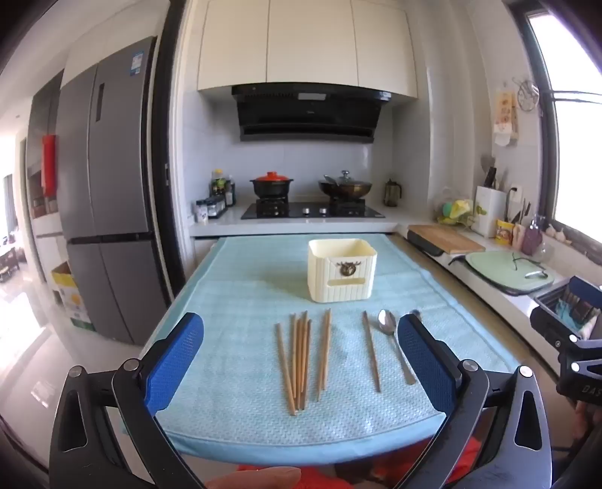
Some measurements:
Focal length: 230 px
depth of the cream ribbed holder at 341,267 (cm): 53.8
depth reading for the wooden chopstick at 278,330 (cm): 47.7
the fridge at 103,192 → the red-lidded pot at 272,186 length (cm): 95.3
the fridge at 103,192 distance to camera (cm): 87.0
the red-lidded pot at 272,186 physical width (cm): 20.2
